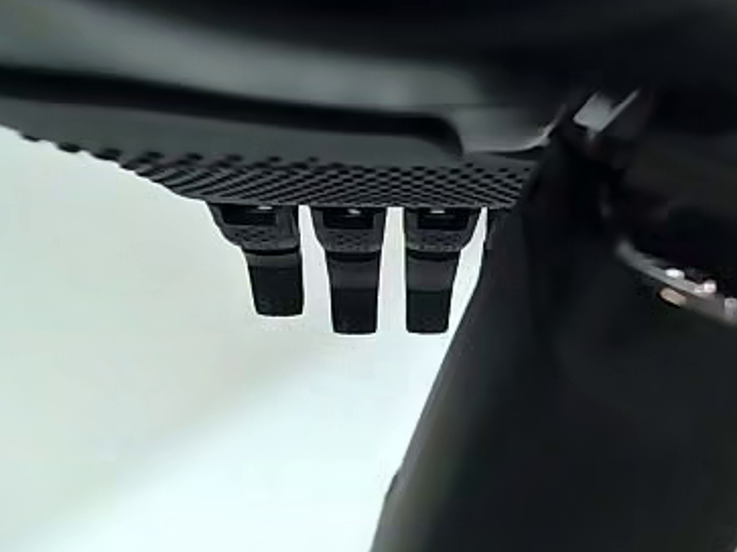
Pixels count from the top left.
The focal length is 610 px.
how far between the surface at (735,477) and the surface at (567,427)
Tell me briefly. roughly 18mm
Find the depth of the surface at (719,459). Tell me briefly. The depth is 61mm.
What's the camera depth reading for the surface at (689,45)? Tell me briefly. I'd say 50mm.
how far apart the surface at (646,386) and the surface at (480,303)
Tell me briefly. Best guess: 20mm.
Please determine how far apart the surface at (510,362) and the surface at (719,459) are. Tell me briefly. Close to 23mm.
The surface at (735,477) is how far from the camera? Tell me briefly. That's 62mm.
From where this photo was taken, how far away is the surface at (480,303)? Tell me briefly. I'd estimate 71mm.
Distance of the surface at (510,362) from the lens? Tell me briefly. Looks like 66mm.
